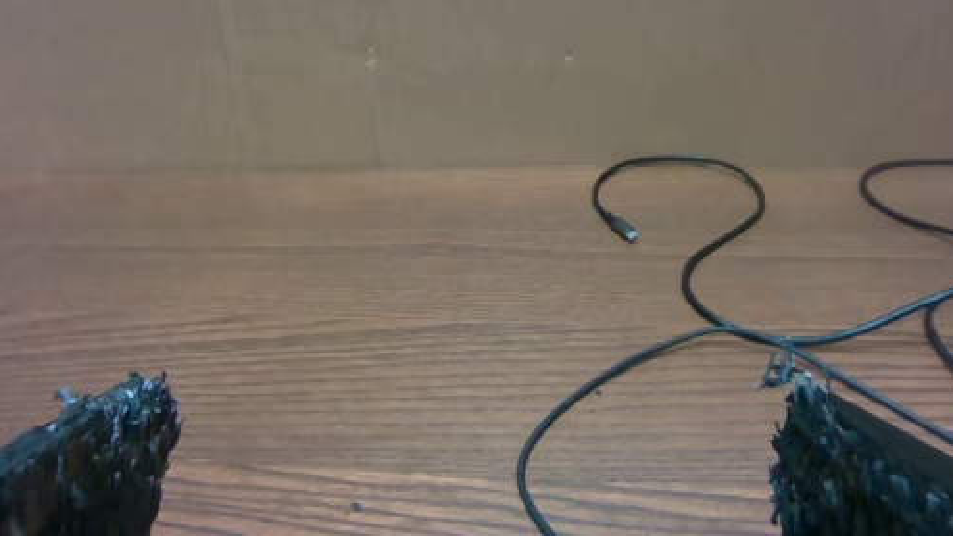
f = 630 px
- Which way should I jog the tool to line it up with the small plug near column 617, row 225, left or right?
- right
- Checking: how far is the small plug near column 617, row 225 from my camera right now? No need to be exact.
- around 51 cm
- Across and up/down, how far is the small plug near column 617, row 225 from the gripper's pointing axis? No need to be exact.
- right by 11 cm, down by 17 cm
